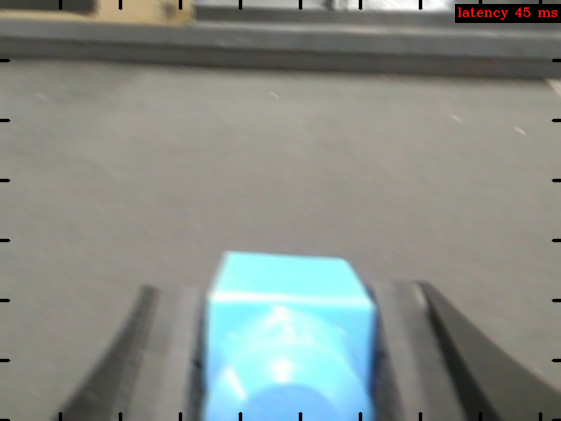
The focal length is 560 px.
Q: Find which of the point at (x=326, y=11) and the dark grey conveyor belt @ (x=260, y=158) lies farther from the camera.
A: The point at (x=326, y=11).
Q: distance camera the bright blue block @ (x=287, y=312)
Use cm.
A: Roughly 10.3 centimeters.
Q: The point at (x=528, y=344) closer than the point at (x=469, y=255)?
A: Yep.
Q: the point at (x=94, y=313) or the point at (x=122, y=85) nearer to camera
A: The point at (x=94, y=313).
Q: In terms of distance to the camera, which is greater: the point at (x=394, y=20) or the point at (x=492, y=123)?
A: The point at (x=394, y=20).
